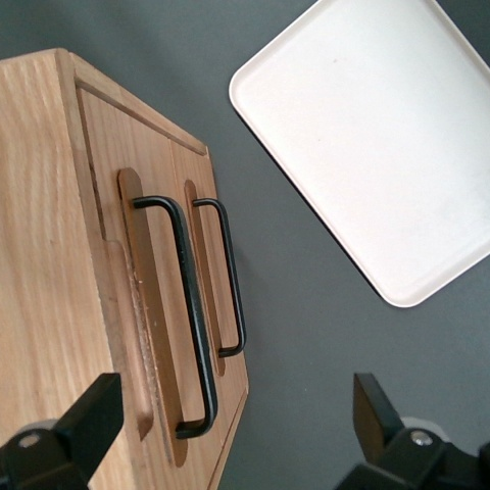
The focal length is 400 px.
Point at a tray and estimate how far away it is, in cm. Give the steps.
Pixel: (401, 143)
Edges: (309, 203), (486, 65)
Size in pixels = √((486 - 309)² + (203 - 65)²) = 224 px
Actual size ≈ 26.9 cm
Depth = focal length × actual size / size in pixels = 400 × 26.9 / 224 = 48.0 cm
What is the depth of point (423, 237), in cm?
50.1
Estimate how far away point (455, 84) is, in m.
0.480
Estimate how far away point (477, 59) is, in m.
0.471
